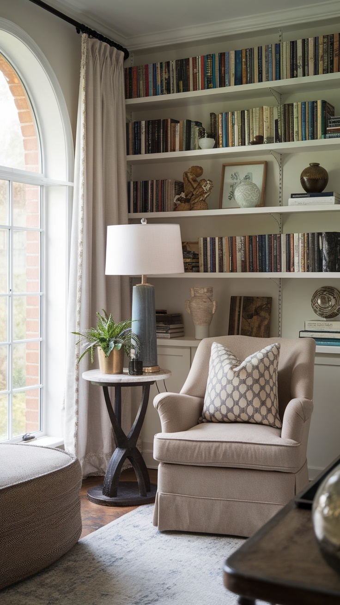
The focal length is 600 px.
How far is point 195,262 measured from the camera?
3.97 m

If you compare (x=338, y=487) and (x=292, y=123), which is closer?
(x=338, y=487)

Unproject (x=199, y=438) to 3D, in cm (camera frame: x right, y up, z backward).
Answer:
(14, -63, -274)

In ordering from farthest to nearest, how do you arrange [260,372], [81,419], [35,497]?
[81,419] > [260,372] > [35,497]

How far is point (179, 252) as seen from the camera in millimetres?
3303

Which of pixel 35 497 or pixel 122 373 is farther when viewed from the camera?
pixel 122 373

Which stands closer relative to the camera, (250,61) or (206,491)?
(206,491)

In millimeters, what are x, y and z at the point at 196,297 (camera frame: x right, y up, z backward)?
(167, 31, -3842)

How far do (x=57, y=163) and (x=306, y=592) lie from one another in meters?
3.17

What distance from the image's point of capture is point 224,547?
2.68m

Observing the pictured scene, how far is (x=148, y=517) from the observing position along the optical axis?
3.05 meters

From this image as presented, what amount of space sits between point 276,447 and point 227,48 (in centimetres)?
270

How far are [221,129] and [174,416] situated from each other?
194cm

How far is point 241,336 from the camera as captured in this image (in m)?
3.40

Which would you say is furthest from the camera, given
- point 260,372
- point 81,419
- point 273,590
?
point 81,419

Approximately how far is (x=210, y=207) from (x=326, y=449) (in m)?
1.73

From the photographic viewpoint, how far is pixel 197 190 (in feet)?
13.0

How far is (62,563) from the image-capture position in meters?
2.51

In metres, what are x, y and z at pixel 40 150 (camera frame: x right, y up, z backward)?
(-0.81, 0.95, -3.74)

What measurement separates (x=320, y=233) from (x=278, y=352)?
858 millimetres

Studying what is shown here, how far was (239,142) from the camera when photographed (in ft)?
12.5

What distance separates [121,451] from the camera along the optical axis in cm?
332

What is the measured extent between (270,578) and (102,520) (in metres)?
2.09
